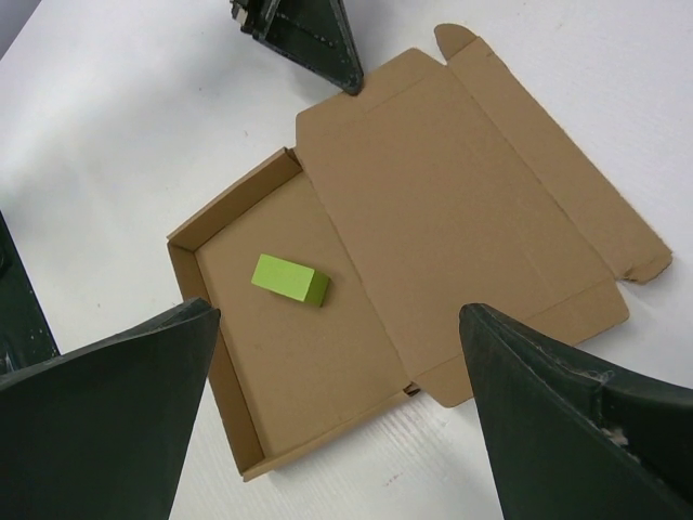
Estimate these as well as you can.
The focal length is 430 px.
Operator: Tell me how far it is between the small yellow-green block at (289, 278) and point (39, 326). Write numbers in words.
Robot: thirty-four centimetres
Operator: distance from camera to the small yellow-green block at (289, 278)? Write numbers in words.
Robot: thirty-one centimetres
Operator: How far off is point (409, 484) from whoever took this picture? Write numbers in words.
Robot: twenty-seven centimetres
Operator: Estimate how far from the lens point (63, 56) is. Write numbers in words.
Robot: fifty-seven centimetres
Operator: Can you tell how far point (379, 274) is from the camera? Write numbers in words.
Robot: twenty-eight centimetres
